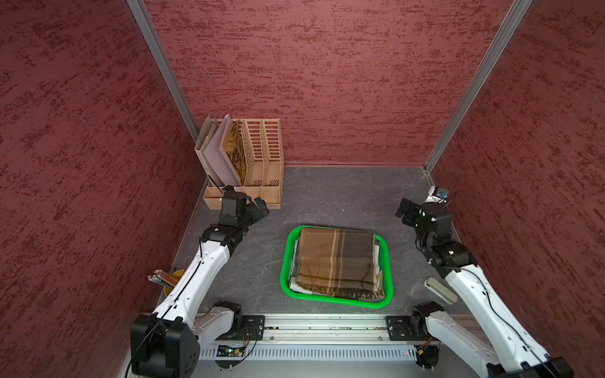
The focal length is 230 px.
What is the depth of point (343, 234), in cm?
84.4
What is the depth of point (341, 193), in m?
1.124
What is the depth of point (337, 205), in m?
1.075
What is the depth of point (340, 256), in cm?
81.4
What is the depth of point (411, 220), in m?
0.687
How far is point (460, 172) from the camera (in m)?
1.018
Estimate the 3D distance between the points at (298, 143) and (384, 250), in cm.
64.6
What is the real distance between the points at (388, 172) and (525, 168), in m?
0.567
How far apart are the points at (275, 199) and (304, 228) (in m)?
0.267
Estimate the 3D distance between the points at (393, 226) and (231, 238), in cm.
71.7
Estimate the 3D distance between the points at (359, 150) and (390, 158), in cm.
19.0
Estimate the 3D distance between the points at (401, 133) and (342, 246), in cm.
64.2
